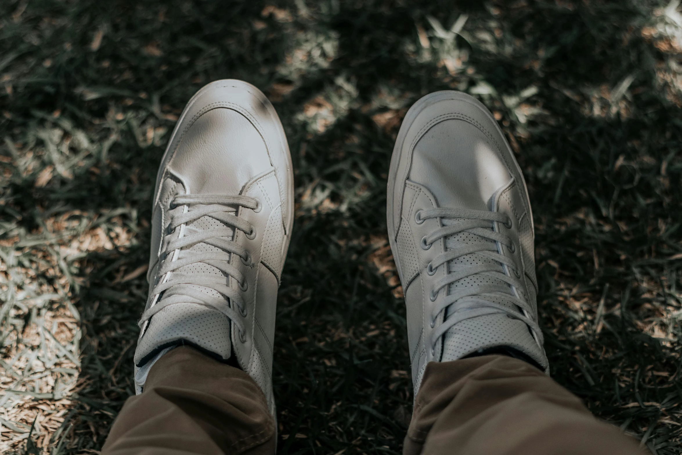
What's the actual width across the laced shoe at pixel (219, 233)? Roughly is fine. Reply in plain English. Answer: Just about 11 cm.
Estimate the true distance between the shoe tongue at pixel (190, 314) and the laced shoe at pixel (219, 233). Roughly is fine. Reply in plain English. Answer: ~8 cm
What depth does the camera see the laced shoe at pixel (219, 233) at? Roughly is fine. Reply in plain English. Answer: Close to 50 cm.
